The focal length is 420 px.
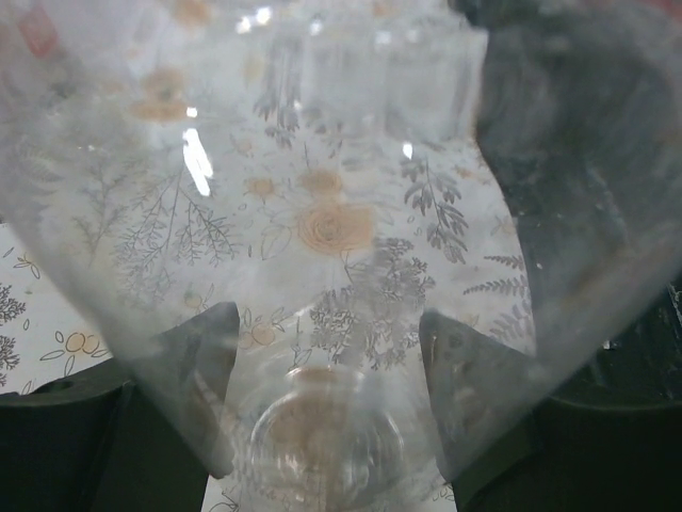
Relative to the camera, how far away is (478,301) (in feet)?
0.773

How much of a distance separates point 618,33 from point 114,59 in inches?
14.64

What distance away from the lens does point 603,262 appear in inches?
10.28

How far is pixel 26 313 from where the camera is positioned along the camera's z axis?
0.211m

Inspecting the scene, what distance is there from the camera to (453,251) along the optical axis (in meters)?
0.253

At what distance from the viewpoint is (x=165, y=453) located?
0.312 ft

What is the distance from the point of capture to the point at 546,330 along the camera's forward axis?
0.231 meters

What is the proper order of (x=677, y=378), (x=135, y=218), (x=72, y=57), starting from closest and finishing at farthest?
(x=677, y=378) → (x=135, y=218) → (x=72, y=57)

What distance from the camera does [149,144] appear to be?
0.271m

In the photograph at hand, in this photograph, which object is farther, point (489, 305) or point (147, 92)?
point (147, 92)

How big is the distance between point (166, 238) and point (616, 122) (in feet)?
1.055

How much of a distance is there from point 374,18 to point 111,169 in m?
0.218

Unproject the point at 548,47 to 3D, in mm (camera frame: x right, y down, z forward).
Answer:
(161, -158, 308)

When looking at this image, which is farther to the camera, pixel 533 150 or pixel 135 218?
pixel 533 150

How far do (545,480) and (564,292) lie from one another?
0.667ft

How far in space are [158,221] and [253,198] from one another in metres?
0.059

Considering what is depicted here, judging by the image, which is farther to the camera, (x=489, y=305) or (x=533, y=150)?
(x=533, y=150)

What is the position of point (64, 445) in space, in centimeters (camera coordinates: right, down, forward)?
(-4.0, 2.8, 6.1)

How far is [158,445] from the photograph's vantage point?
91mm

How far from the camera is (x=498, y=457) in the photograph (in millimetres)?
86

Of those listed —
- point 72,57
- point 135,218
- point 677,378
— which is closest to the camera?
point 677,378

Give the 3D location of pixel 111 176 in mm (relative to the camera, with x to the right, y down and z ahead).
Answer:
(-141, -53, 263)

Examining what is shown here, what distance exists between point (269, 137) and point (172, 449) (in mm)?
214
